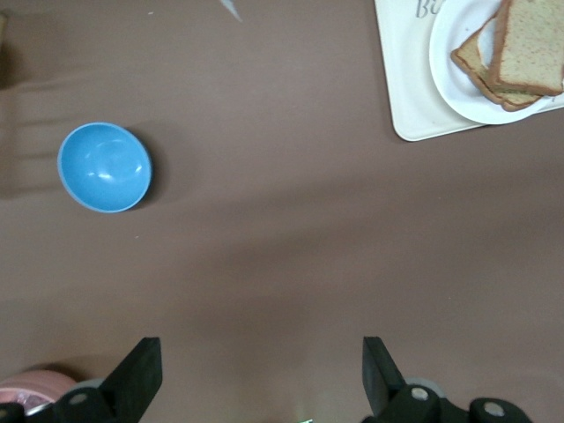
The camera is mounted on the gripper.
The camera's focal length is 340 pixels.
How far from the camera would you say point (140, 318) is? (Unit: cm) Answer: 62.7 cm
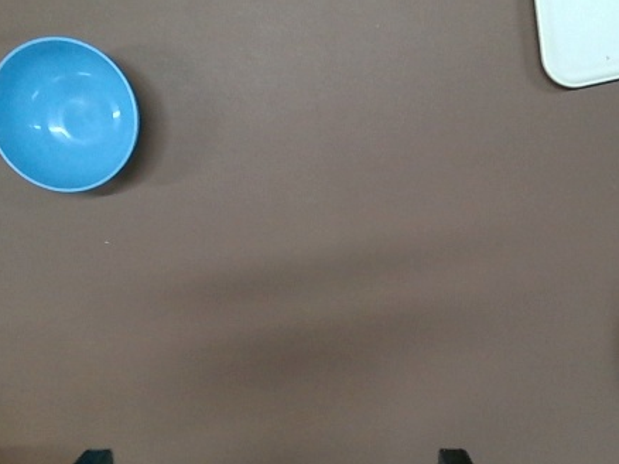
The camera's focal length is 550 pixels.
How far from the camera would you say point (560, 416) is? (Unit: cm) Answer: 59.9 cm
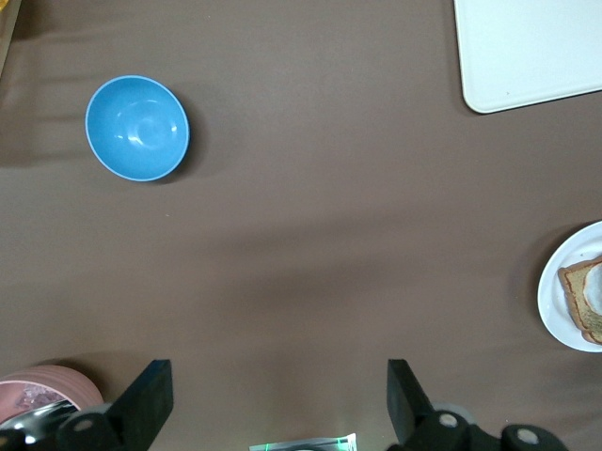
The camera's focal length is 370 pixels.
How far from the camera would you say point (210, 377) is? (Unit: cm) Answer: 61.8 cm
